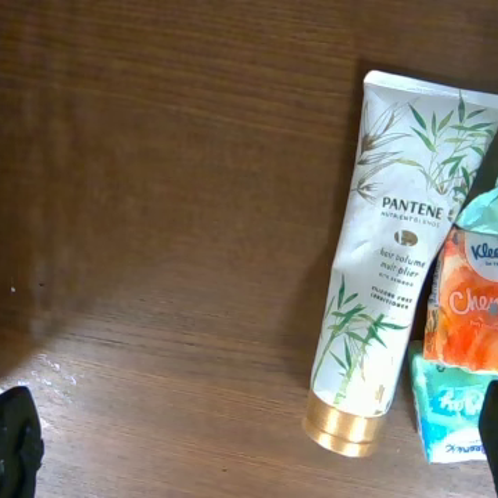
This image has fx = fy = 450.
Input: After a vertical cut through the gripper's center, which piece, right or left, should I keep to hold on to the orange tissue pack?
Output: right
Input: Scanning the gripper left-to-right across the camera view, does it line up with the Pantene tube before or after crossing where it is now?
Output: after
